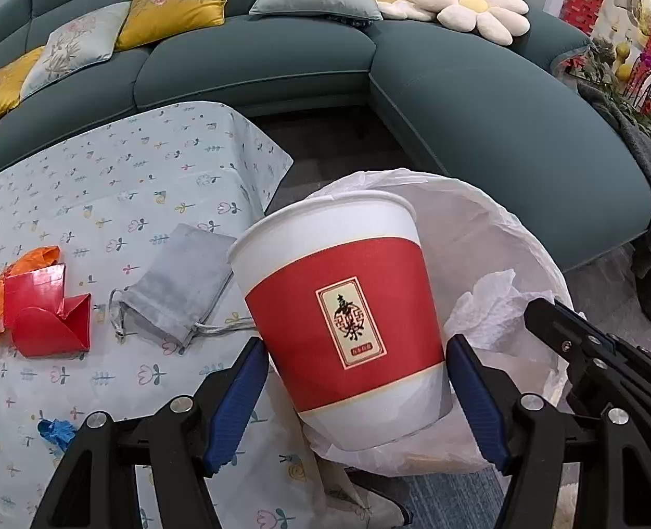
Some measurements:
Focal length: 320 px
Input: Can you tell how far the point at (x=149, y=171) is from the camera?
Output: I'd estimate 31.5 cm.
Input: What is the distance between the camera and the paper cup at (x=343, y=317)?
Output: Looks like 9.8 cm.
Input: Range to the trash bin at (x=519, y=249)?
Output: I'd say 25.9 cm.
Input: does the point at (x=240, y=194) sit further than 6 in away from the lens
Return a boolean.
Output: true
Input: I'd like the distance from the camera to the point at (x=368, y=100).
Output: 91.2 cm.
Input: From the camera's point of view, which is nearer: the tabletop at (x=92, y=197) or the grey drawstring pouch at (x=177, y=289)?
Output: The grey drawstring pouch sits closer.
